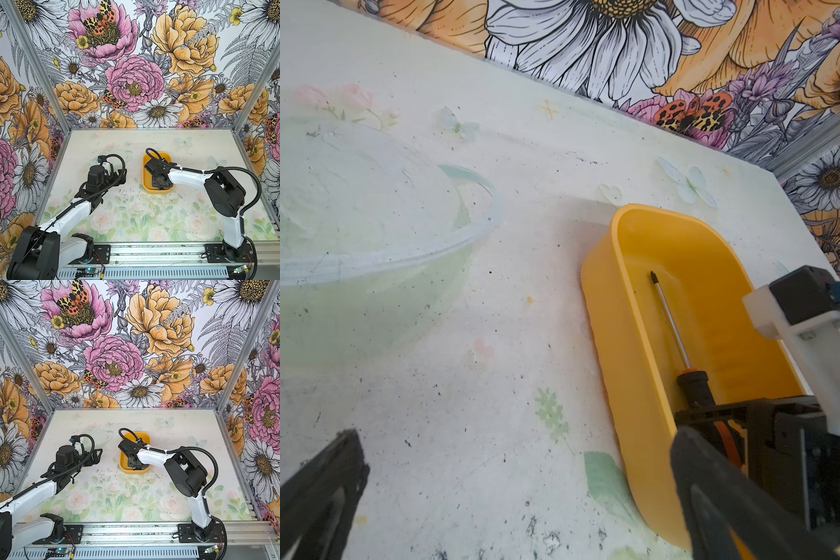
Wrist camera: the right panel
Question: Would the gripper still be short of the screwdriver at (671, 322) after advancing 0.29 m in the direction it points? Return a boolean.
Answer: false

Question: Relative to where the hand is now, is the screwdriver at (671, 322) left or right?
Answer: right

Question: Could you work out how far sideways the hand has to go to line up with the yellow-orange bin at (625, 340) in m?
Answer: 0.080 m right

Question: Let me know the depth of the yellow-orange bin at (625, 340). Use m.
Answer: ~0.233 m

